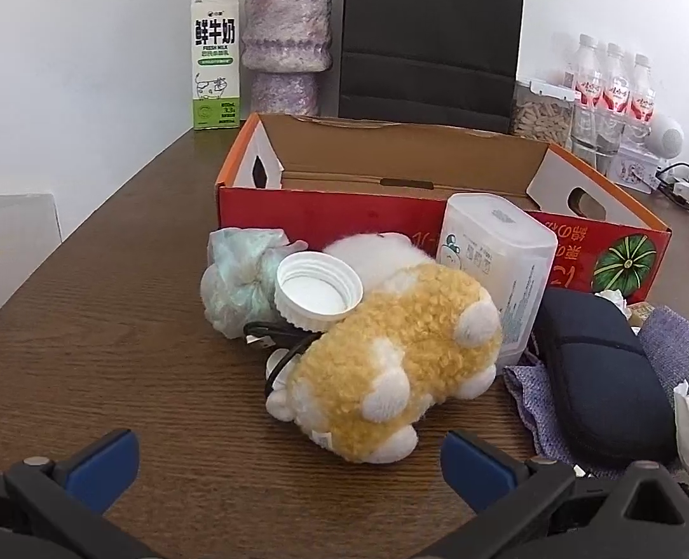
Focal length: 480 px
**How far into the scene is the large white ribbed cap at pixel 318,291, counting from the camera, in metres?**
0.216m.

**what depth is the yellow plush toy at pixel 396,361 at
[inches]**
7.2in.

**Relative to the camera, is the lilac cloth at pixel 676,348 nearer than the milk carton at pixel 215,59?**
Yes.

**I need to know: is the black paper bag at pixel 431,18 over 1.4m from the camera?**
No.

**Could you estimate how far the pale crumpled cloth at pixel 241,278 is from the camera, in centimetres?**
23.5cm.

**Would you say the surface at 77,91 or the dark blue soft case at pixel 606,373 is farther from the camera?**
The surface at 77,91.

